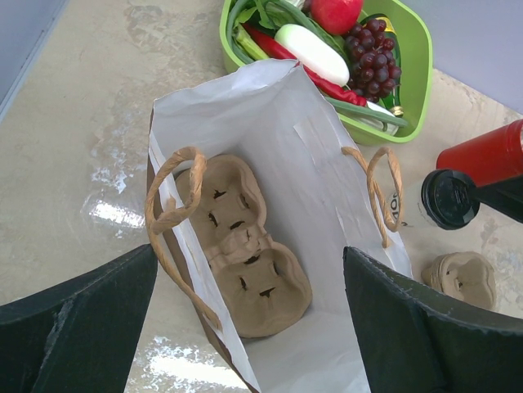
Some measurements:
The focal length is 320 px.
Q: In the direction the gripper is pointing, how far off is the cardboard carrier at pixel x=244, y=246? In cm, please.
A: 10.7 cm
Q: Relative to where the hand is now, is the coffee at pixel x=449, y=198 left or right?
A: right
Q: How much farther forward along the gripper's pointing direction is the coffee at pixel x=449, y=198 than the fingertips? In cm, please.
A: 21.1 cm
